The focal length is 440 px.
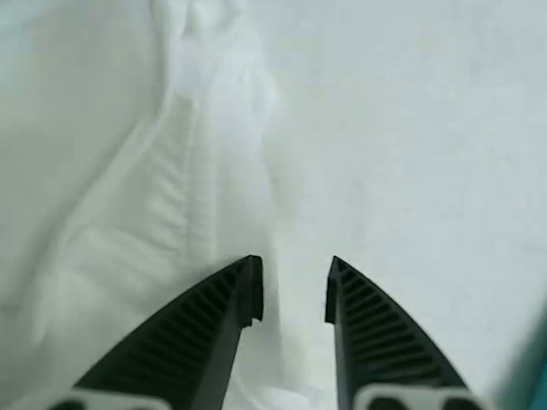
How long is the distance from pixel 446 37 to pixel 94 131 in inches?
5.00

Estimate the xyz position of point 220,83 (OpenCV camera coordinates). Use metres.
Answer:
(-0.018, -0.042, 0.151)

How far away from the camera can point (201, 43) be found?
0.150 m

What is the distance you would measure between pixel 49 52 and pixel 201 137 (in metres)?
0.059

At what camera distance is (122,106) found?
153 mm

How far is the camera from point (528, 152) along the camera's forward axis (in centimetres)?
16.0

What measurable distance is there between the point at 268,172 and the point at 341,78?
42 mm

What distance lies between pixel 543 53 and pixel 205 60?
0.119 metres

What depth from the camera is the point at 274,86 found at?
155mm

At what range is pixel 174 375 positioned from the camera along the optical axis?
0.287ft

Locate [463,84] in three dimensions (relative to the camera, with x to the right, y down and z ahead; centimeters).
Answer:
(6.7, -4.3, 15.7)

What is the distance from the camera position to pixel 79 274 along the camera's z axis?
15.5 centimetres

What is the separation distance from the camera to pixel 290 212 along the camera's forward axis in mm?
158

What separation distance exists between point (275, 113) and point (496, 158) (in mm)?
81

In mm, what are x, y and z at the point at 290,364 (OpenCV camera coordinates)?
(6, 58, 161)

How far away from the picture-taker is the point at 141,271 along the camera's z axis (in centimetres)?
15.5

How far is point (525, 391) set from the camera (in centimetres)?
16.6
